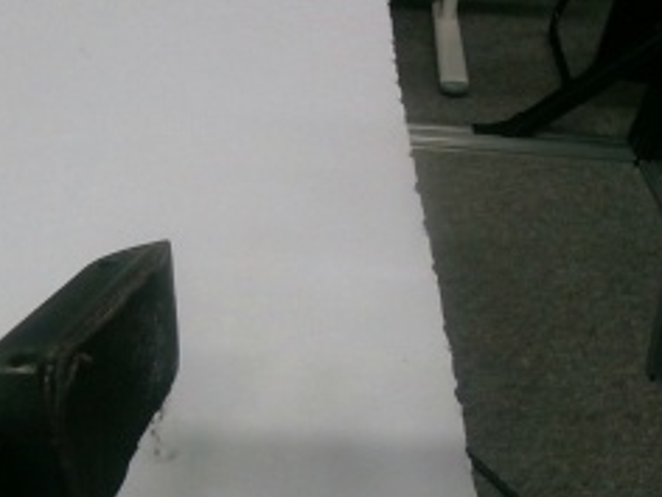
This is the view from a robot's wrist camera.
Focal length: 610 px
Q: quick q: the spot at (248, 197) farther from cam than the spot at (542, 51)?
A: No
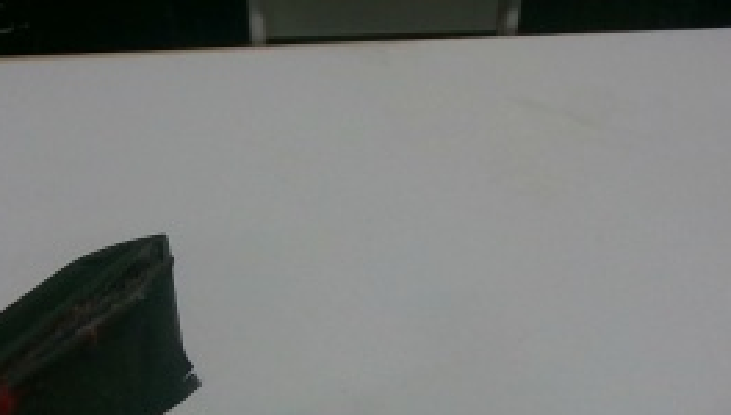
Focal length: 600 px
Q: quick q: the spot at (519, 236) farther from cam than the spot at (369, 374)?
A: Yes
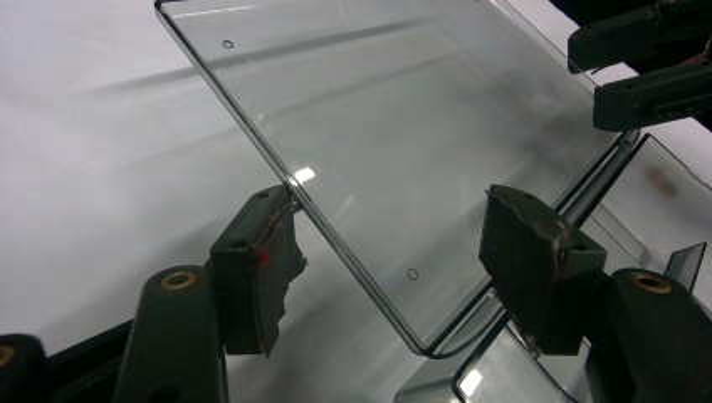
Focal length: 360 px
Q: quick q: the spot at (136, 356) farther from cam than the spot at (47, 306)?
A: No
